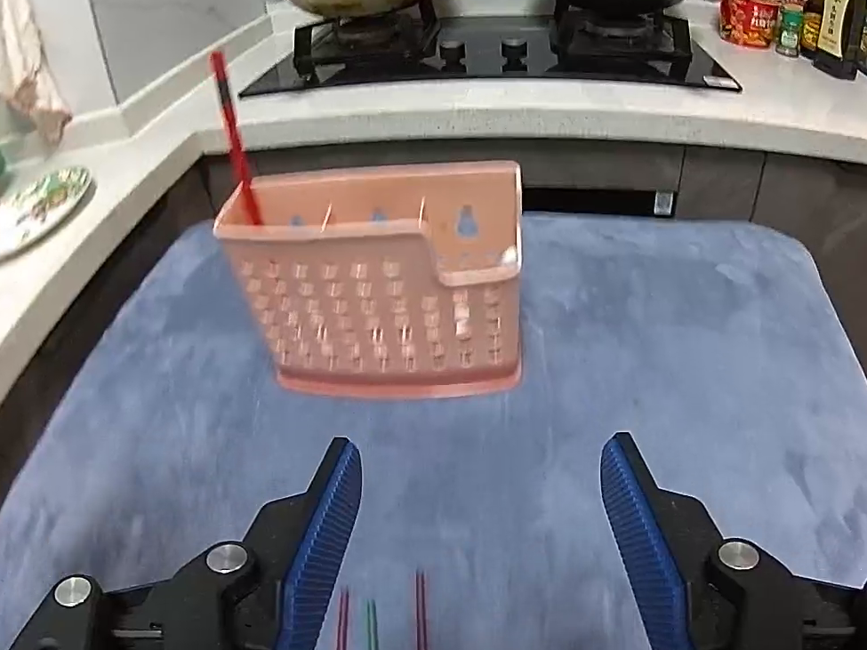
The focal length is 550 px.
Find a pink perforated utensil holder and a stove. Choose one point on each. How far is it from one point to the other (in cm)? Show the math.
Pink perforated utensil holder: at (381, 295), depth ≈ 33.0 cm
Stove: at (487, 60), depth ≈ 78.2 cm
Gap across the image ≈ 38.5 cm
Depth gap = 78.2 - 33.0 = 45.2 cm
Straight-line distance = sqrt(gap across the image^2 + depth gap^2) = sqrt(38.5^2 + 45.2^2) = 59.4 cm
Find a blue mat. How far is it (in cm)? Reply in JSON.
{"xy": [656, 357], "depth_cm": 40.6}
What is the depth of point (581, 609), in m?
0.273
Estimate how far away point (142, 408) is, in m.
0.388
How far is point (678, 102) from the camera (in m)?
0.653
